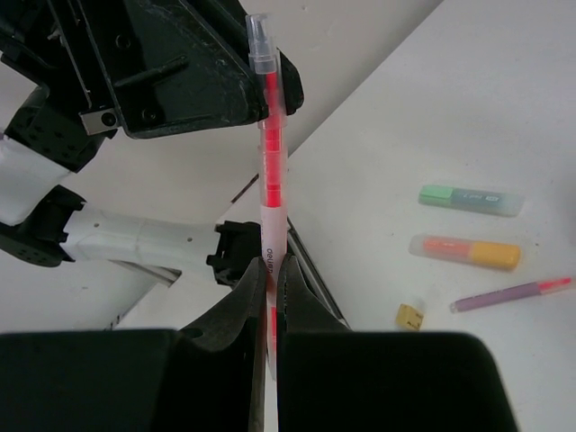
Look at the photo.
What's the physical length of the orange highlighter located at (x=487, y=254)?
12.0 cm or so.

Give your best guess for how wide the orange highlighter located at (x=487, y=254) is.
Looks like 2.5 cm.

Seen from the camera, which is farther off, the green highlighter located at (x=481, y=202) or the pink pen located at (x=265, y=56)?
I'd go with the green highlighter.

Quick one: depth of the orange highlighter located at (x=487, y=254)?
That's 36.0 cm.

